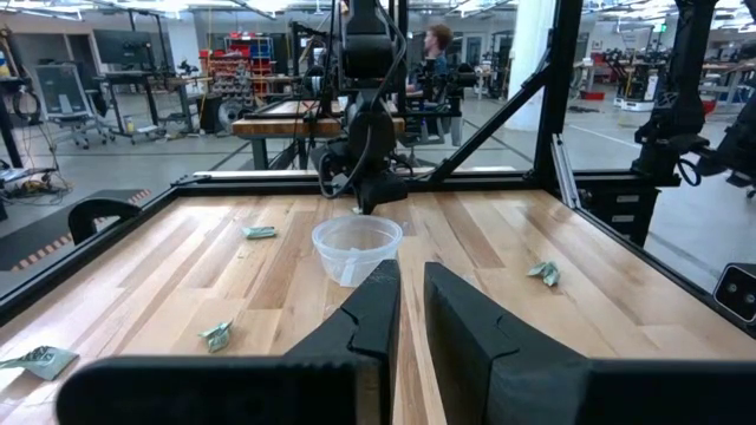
Robot, how far forward along the gripper's axis is the small pale scrap located at (45, 360) from your fingertips? Tell me briefly.
=> Estimated 16.5 centimetres.
Can you see if the small pale scrap located at (45, 360) is left of the fingertips? Return a boolean.
=> true
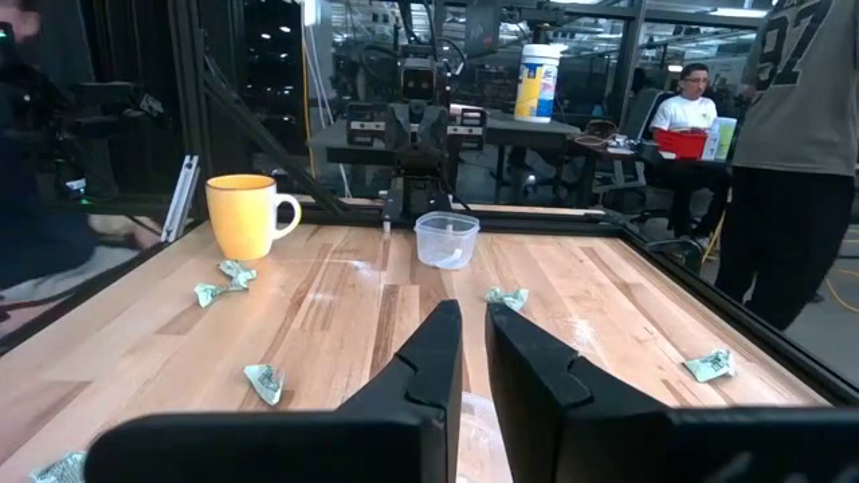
Robot, how far forward along the gripper's axis is the small pale scrap located at (263, 376) from your fingertips? Tell me briefly.
=> Estimated 20.8 centimetres.
Can you see if the small pale scrap located at (263, 376) is left of the fingertips? Return a boolean.
=> true
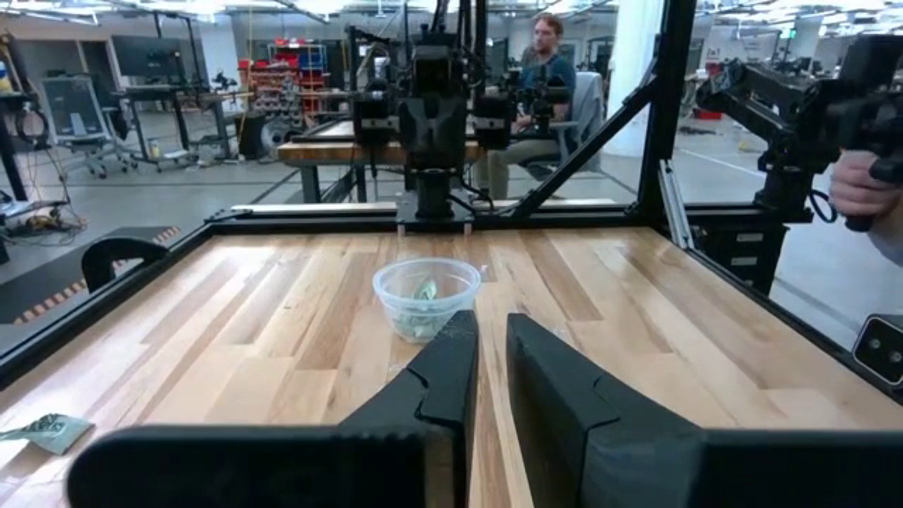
Robot, how far forward along the gripper's axis is the small pale scrap located at (54, 431) from your fingertips? Tell me briefly.
=> Estimated 16.4 centimetres.
Can you see if the small pale scrap located at (54, 431) is left of the fingertips? Return a boolean.
=> true
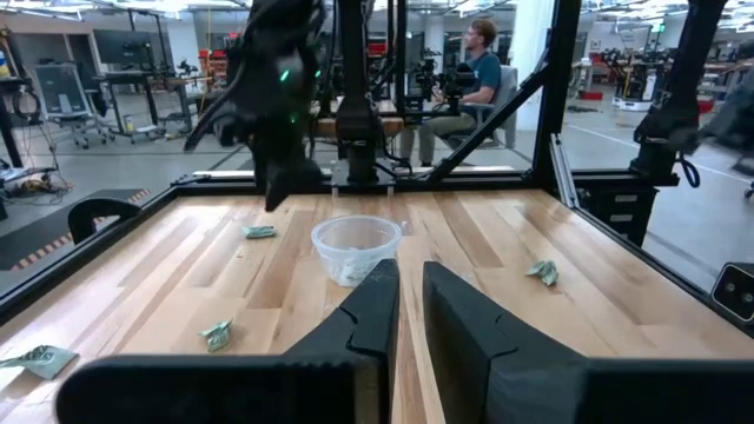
Robot, how far forward along the gripper's axis is the small pale scrap located at (45, 359) from your fingertips? Tell me briefly.
=> Estimated 16.6 centimetres.
Can you see if the small pale scrap located at (45, 359) is left of the fingertips? Return a boolean.
=> true
